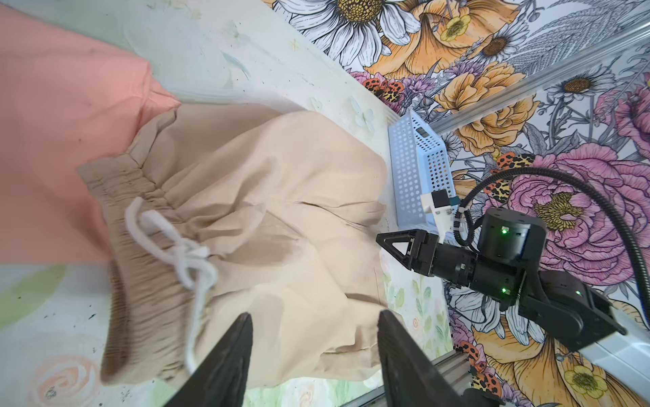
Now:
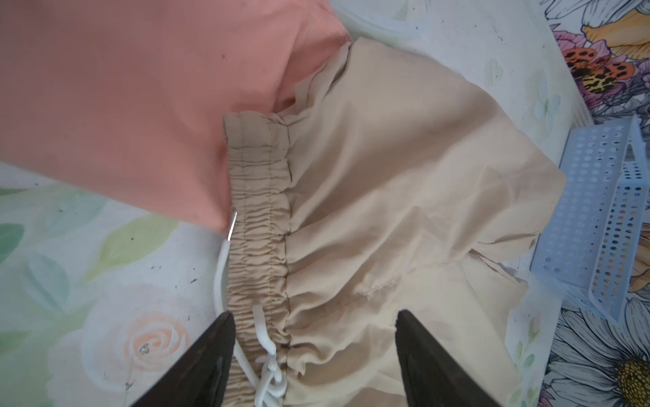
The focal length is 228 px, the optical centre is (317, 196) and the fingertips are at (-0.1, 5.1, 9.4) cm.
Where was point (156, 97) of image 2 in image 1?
[22, 177]
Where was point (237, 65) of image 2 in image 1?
[91, 141]
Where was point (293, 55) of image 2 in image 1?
[140, 124]
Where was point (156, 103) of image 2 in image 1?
[22, 181]
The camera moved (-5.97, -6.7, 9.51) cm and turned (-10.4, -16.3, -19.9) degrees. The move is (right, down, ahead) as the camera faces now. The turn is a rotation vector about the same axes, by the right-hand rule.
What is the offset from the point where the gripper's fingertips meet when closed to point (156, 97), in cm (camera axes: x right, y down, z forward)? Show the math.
Same point in image 1: (22, 177)
Lens distortion: small, but non-square pixels can throw off triangulation
Depth: about 14.1 cm
Right of the camera: about -9.9 cm
Down from the camera: about -5.7 cm
From the fingertips = (right, down, depth) - fingertips = (-9.9, -5.7, 14.1) - (-0.1, 5.1, 9.4) = (-9.8, -10.8, 4.7) cm
Is that point where the fingertips would close? no
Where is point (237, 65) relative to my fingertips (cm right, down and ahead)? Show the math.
Same point in image 1: (91, 141)
Lens distortion: small
With the camera's turn undone = (91, 141) rotated by (10.4, 16.3, 19.9) degrees = (213, 54)
Disparity in x = 213 - 237 = -24 px
Pixels from centre = 213 - 317 = -104 px
Depth = (focal length * move right - pixels from centre * move ahead) / disparity = (228 * (-5.97) - (-104) * 9.51) / (-24) = (-1361.16 - (-989.04)) / (-24) = -372.12 / (-24) = 15.5 cm
Right of the camera: about -5.4 cm
Down from the camera: about -8.3 cm
From the fingertips = (right, down, depth) - fingertips = (-5.4, -8.3, 15.5) - (-0.1, 5.1, 9.4) = (-5.3, -13.4, 6.1) cm
Is that point where the fingertips would close? no
